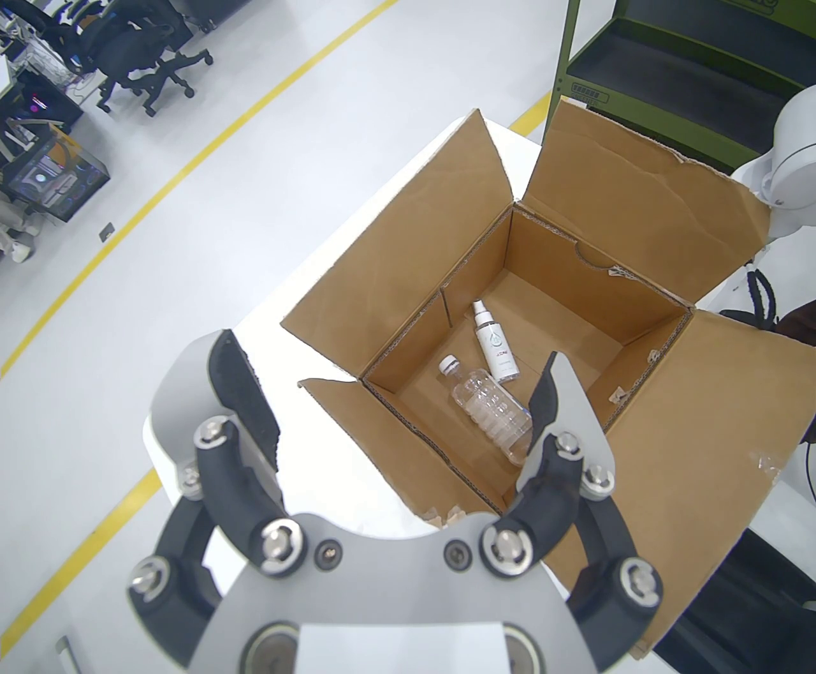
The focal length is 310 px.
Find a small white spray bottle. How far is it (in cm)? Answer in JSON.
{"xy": [495, 344], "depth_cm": 46.0}
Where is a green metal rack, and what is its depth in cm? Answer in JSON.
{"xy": [676, 78], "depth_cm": 76.2}
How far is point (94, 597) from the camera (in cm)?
116.5
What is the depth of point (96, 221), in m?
1.896
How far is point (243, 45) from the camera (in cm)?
215.0
